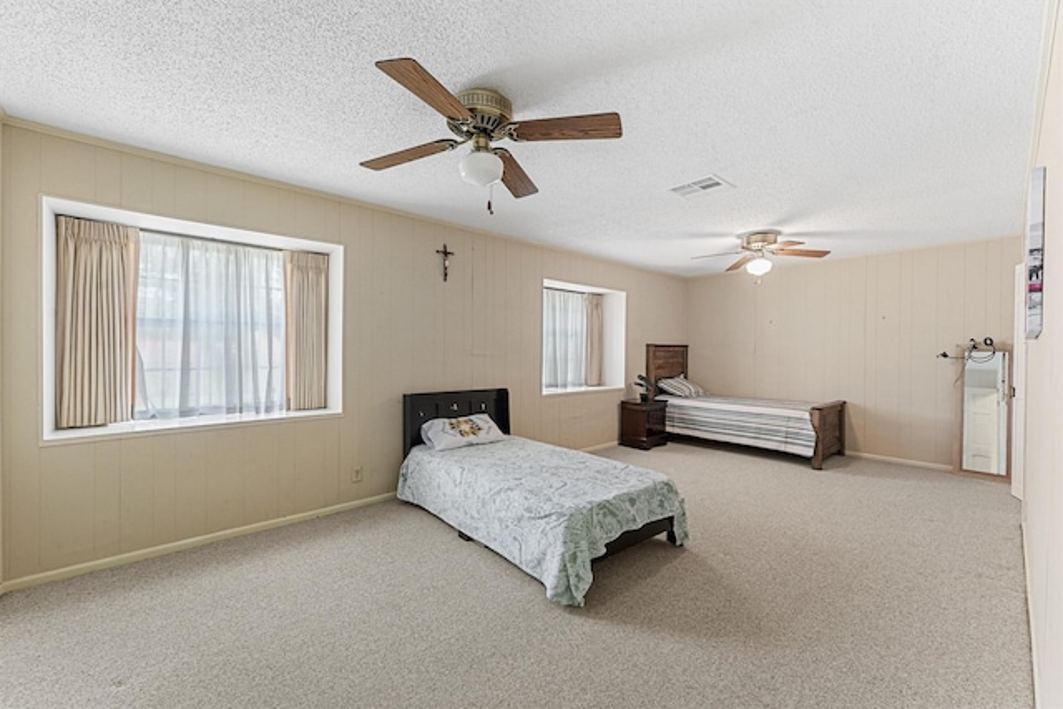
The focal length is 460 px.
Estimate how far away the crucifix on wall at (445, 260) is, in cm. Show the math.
Endpoints: (439, 248), (446, 281)
Real size ≈ 31.2 cm
Size in pixels = √((446 − 439)² + (281 − 248)²) = 34 px
Depth = focal length × real size ÷ size in pixels = 460 × 31.2 ÷ 34 = 422.1 cm
